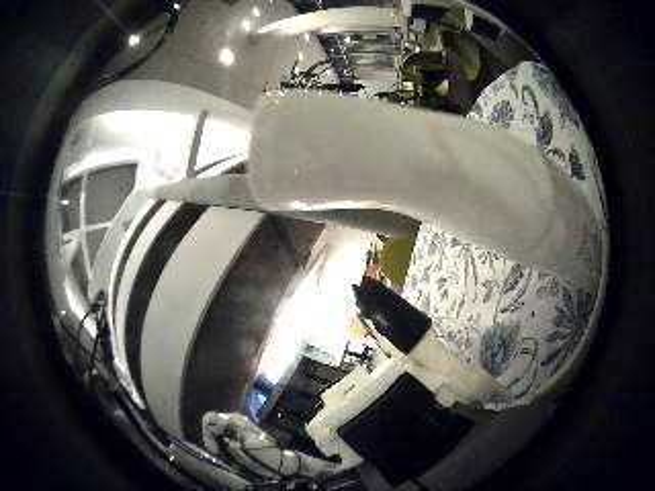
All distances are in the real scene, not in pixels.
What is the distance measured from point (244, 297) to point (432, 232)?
2215mm

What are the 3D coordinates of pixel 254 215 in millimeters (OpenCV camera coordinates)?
(-991, -362, 2090)

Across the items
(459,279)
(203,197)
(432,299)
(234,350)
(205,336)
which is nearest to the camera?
(459,279)

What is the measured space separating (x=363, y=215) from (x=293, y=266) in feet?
6.132

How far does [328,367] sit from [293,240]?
124.75 inches

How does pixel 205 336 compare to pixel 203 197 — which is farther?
pixel 203 197

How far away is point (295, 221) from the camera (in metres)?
2.734

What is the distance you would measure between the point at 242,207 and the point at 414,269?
2.344m

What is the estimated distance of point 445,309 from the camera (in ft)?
0.954

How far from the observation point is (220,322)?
155.0cm

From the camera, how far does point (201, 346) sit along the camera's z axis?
4.186 ft

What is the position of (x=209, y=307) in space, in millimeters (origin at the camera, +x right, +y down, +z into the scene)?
(-1277, 739, 1403)

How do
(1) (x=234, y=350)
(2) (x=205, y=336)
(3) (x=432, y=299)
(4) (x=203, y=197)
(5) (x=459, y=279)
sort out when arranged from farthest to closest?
(4) (x=203, y=197)
(1) (x=234, y=350)
(2) (x=205, y=336)
(3) (x=432, y=299)
(5) (x=459, y=279)

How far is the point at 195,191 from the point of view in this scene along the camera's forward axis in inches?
97.45

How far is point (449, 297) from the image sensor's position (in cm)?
29.0

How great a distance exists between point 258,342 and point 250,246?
184.0 centimetres

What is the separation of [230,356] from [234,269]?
141.1 cm

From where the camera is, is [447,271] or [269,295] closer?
[447,271]

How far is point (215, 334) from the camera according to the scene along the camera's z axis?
4.895 ft

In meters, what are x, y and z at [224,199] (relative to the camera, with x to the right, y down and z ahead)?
(-1.642, -0.685, 2.233)

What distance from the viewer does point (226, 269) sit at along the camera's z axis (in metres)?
1.605

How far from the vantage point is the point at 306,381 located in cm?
282.1
